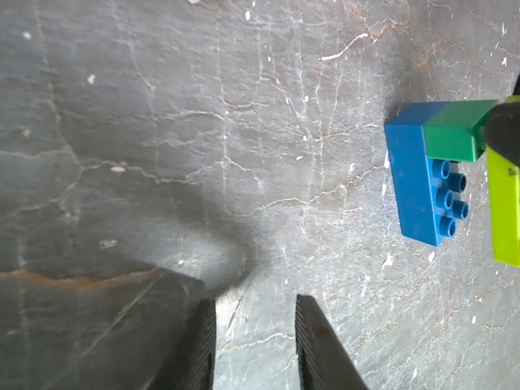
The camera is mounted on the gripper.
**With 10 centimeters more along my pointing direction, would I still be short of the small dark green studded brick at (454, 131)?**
no

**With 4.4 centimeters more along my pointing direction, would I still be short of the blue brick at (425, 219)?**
yes

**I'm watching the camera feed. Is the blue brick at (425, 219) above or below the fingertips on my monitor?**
above

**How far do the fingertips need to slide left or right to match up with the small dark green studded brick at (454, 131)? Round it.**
3 inches to the right

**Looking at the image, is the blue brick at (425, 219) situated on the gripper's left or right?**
right

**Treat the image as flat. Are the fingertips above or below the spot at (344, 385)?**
above

